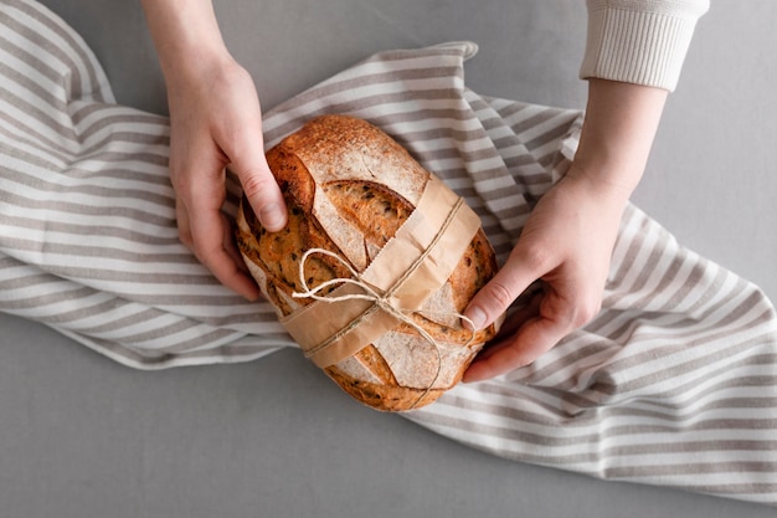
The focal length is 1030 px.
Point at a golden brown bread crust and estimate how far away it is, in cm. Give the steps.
Position in the image: (376, 222)
Opposite edges: (299, 131), (436, 396)
Apparent size = √((436 - 299)² + (396 - 131)²) = 298 px
Real size ≈ 21.0 cm
Depth = focal length · real size / apparent size = 1030 · 21.0 / 298 = 72.6 cm
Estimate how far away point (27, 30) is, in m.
0.794
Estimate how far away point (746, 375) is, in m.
0.815
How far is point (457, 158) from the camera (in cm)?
80.4
